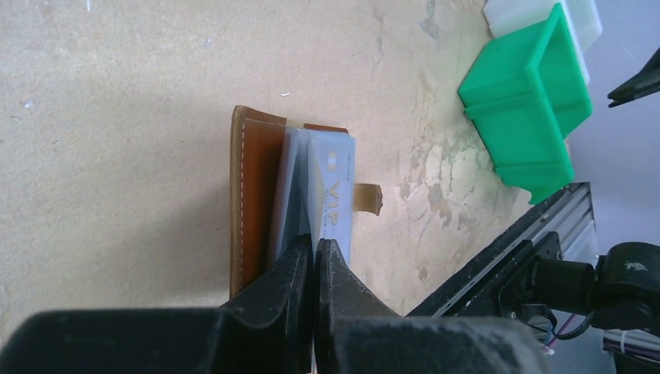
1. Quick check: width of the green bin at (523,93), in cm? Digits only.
13.8
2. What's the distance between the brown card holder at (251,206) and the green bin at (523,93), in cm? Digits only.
30.7
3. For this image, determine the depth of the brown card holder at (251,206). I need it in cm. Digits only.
10.3
